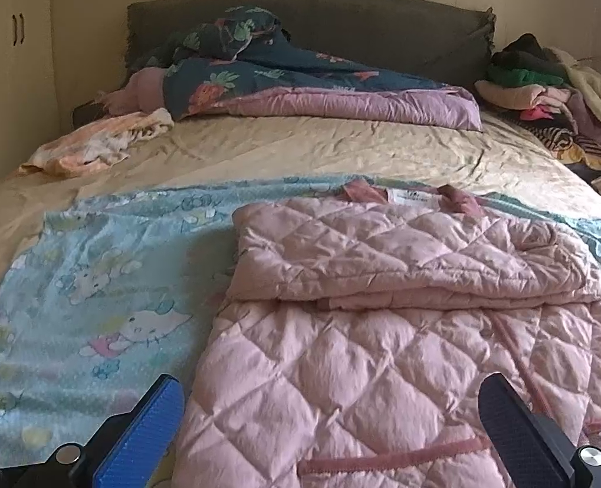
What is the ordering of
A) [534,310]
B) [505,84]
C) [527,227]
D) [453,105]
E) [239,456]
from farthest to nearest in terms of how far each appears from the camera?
[505,84] → [453,105] → [527,227] → [534,310] → [239,456]

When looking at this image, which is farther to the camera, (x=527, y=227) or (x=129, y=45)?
(x=129, y=45)

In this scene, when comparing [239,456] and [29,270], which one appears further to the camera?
[29,270]

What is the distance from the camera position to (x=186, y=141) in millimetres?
1021

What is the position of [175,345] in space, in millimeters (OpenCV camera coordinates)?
(-127, 99, 341)

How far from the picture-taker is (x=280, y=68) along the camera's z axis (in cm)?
136.1

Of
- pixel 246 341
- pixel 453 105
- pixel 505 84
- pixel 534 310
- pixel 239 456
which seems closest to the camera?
pixel 239 456

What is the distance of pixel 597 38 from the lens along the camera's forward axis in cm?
166.3

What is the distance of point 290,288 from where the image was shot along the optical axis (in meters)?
0.352

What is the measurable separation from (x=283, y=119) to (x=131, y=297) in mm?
968

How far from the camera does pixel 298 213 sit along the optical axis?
1.470ft

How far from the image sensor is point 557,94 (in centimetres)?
135.4

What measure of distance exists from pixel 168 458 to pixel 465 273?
330 mm

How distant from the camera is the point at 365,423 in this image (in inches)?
9.52

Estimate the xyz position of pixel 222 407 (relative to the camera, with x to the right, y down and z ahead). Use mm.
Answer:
(-62, 122, 251)

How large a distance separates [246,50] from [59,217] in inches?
45.69

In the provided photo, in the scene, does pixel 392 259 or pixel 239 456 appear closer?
pixel 239 456

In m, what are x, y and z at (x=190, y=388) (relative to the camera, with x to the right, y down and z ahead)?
(-0.100, 0.126, 0.295)

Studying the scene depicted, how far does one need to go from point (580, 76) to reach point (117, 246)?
2.143 m

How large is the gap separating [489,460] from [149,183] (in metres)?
0.759

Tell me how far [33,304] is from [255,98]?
40.38 inches

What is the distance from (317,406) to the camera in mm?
259

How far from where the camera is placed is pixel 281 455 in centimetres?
21.7
